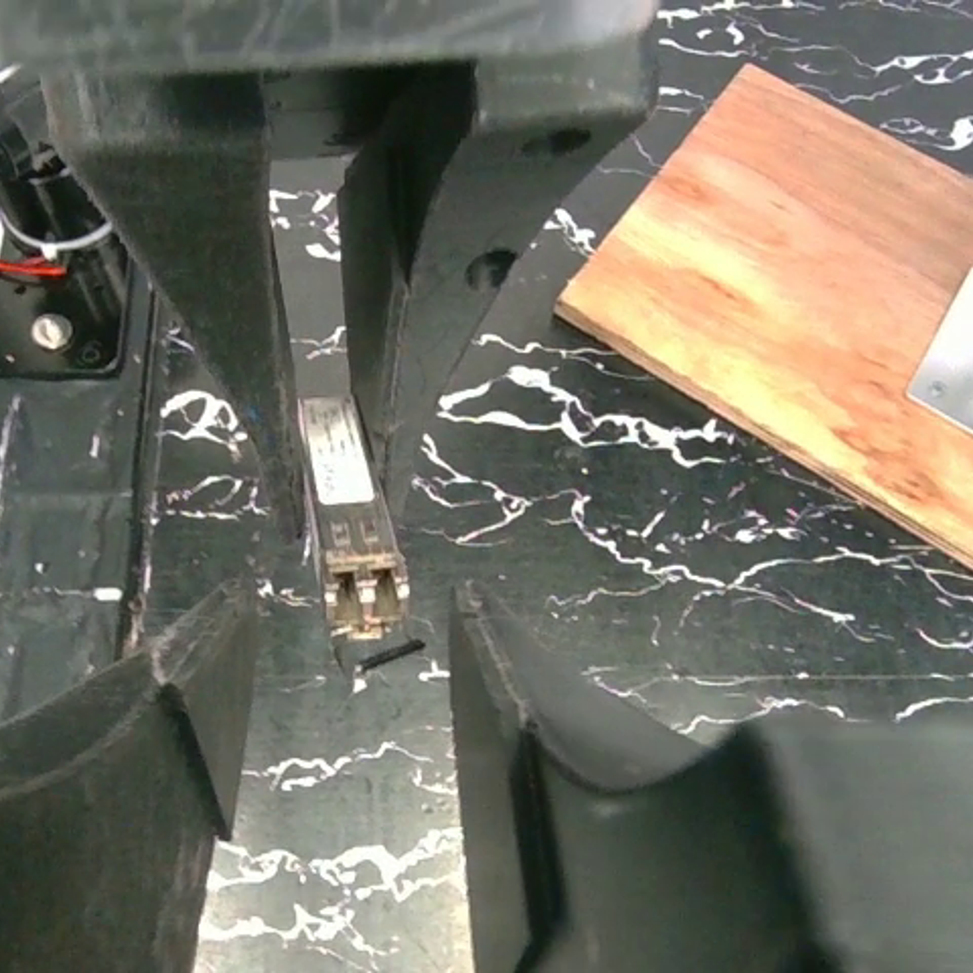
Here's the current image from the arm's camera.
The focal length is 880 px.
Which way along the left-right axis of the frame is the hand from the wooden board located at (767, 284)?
left
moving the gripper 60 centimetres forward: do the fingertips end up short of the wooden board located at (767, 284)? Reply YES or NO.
NO
